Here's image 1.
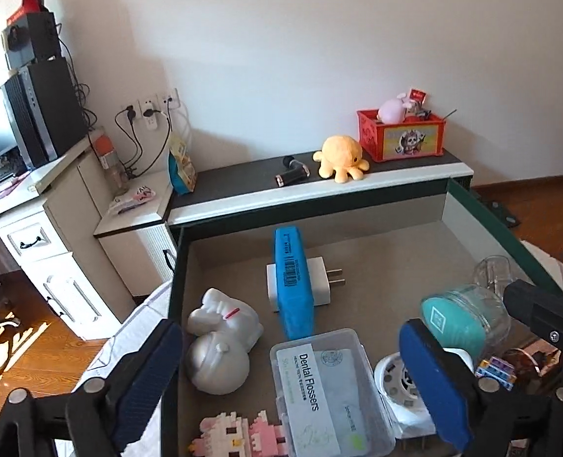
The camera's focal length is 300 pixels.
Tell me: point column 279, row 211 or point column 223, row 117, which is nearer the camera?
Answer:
That's point column 279, row 211.
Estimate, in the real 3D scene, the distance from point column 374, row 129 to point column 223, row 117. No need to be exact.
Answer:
Around 61 cm, point to point.
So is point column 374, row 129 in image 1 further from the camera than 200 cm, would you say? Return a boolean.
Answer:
False
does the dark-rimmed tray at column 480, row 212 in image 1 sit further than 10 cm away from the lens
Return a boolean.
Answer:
True
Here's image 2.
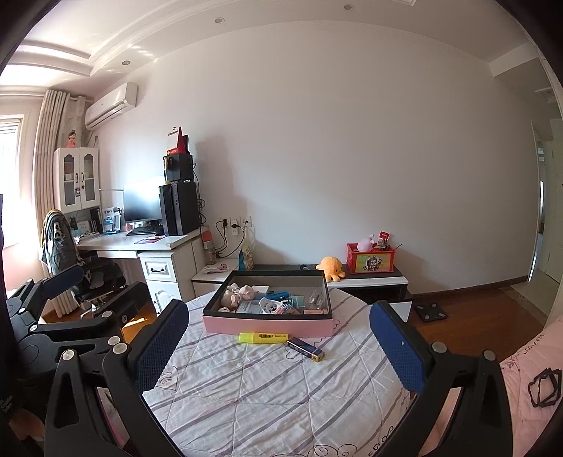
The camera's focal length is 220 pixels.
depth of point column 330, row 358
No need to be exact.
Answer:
That's 35 cm.
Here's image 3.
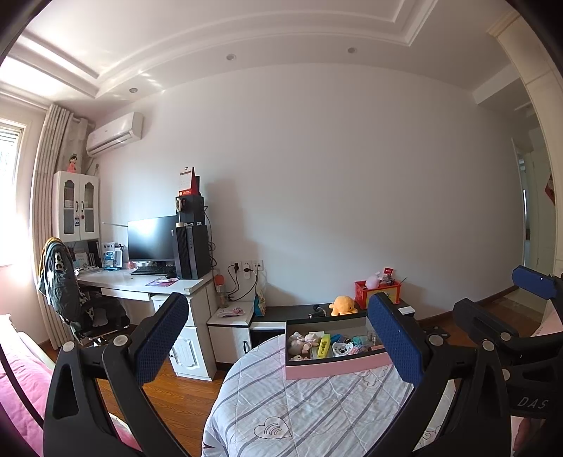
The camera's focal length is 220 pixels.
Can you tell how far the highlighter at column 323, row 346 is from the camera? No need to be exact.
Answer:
Roughly 50 cm.
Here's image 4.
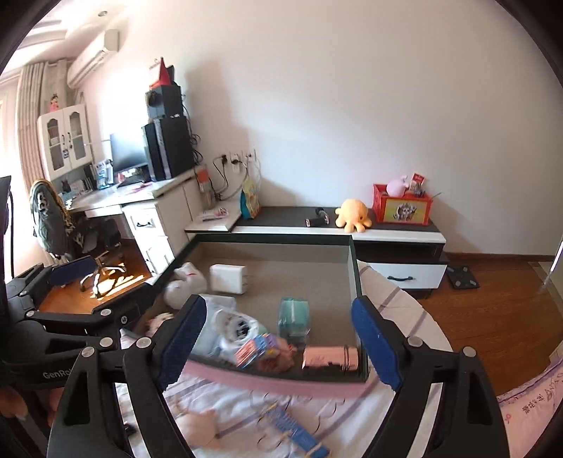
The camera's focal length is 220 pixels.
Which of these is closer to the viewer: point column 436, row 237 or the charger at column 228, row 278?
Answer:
The charger at column 228, row 278 is nearer.
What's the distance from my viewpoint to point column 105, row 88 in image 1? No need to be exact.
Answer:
101 cm, roughly.
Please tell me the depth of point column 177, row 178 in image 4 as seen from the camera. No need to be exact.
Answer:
Close to 112 cm.
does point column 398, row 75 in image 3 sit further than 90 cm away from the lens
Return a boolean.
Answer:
True
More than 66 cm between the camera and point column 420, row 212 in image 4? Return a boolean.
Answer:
True
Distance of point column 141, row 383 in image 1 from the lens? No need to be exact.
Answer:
I'd say 7 cm.
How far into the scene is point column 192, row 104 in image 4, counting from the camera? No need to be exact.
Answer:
That's 117 cm.
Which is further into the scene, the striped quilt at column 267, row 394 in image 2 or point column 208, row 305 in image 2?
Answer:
Looks like point column 208, row 305 in image 2.
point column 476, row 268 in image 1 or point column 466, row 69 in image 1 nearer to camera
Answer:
That would be point column 476, row 268 in image 1.
